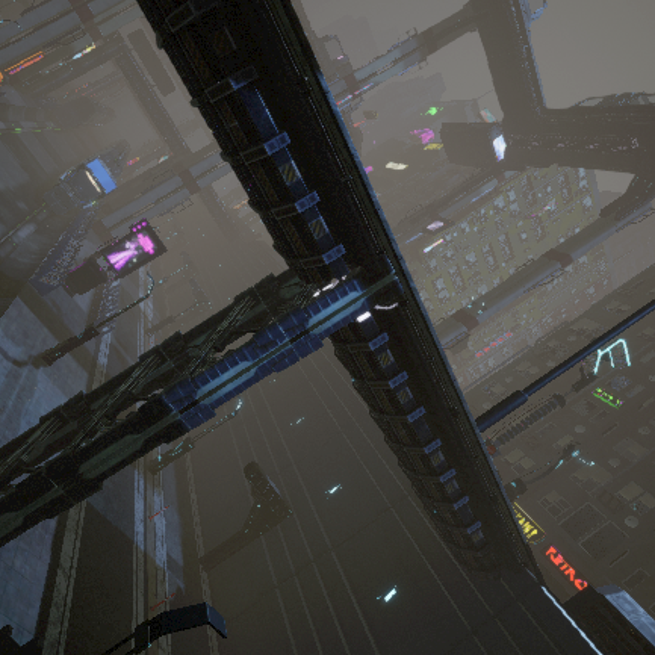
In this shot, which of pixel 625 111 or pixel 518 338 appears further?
pixel 518 338

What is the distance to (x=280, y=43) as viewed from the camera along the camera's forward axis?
31.2ft

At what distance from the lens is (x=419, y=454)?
47.7 ft

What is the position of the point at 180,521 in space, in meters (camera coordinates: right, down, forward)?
(-7.29, 9.50, 24.30)

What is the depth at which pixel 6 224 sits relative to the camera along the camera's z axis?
27.9 metres

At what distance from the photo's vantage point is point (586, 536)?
2731 centimetres

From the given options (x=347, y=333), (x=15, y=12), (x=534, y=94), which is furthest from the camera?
(x=15, y=12)

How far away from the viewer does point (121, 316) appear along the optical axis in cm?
3527

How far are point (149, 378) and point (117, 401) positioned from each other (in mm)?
1576

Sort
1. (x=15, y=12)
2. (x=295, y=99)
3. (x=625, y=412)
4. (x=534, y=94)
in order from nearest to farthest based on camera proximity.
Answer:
(x=295, y=99), (x=625, y=412), (x=534, y=94), (x=15, y=12)

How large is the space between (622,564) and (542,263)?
21.2 meters

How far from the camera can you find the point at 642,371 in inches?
1325

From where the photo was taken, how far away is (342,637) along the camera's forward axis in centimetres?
1870

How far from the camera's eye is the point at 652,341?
3724 cm

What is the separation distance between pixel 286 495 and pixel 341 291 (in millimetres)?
17103

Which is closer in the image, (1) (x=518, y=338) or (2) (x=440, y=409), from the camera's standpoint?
(2) (x=440, y=409)

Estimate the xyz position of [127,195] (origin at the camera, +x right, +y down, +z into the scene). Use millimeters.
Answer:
(-21866, -14523, 51576)

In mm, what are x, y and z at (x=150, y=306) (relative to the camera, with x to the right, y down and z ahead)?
(-17392, -2212, 46908)

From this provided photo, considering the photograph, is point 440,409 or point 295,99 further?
point 440,409

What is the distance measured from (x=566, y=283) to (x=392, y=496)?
69.0 meters

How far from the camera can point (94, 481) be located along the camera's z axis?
10.9 m

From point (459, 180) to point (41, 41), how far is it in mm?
55527

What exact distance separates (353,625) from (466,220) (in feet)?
187
